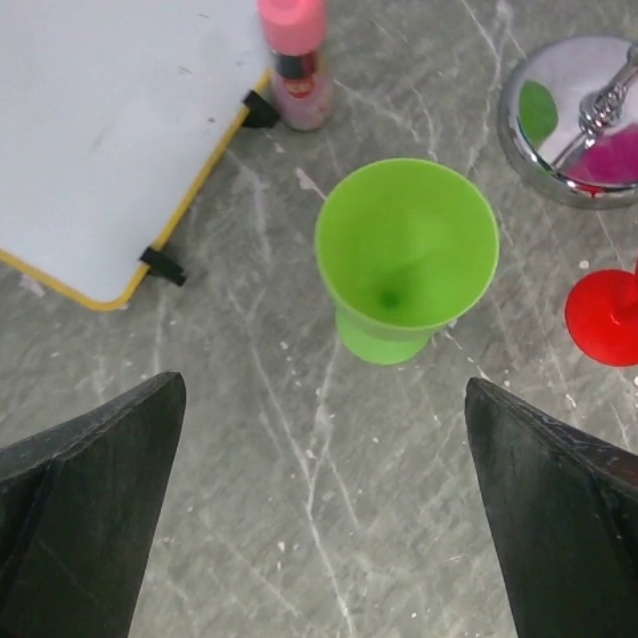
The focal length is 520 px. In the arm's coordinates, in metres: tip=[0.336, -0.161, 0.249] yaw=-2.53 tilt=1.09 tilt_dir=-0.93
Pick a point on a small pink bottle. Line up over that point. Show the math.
Small pink bottle: pixel (295, 23)
Going straight down, the gripper lands at: (351, 418)
Offset right in the image ≈ -0.030 m
Offset up in the image ≈ 0.232 m
Image right, in the arm's axes = (cos(yaw), sin(yaw)) = (cos(-2.53), sin(-2.53)) = (-0.819, -0.574)
Image up, in the arm's axes = (-sin(yaw), cos(yaw)) = (0.574, -0.819)
Move = offset right × image right + offset up × image up = -0.030 × (-0.819, -0.574) + 0.232 × (0.574, -0.819) = (0.158, -0.173) m
Goal = tip + move = (0.336, -0.161) + (0.158, -0.173) = (0.494, -0.334) m
Distance to move = √(0.158² + (-0.173)²) = 0.234 m
Already lined up (within 0.02 m)? 0.234 ≥ 0.02, so no
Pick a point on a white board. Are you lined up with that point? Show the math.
White board: pixel (68, 120)
Going straight down, the gripper lands at: (351, 418)
Offset right in the image ≈ -0.193 m
Offset up in the image ≈ 0.199 m
Image right, in the arm's axes = (cos(yaw), sin(yaw)) = (cos(-2.53), sin(-2.53)) = (-0.819, -0.574)
Image up, in the arm's axes = (-sin(yaw), cos(yaw)) = (0.574, -0.819)
Move = offset right × image right + offset up × image up = -0.193 × (-0.819, -0.574) + 0.199 × (0.574, -0.819) = (0.272, -0.052) m
Goal = tip + move = (0.336, -0.161) + (0.272, -0.052) = (0.608, -0.213) m
Distance to move = √(0.272² + (-0.052)²) = 0.277 m
Lined up (within 0.02 m)? 0.277 ≥ 0.02, so no
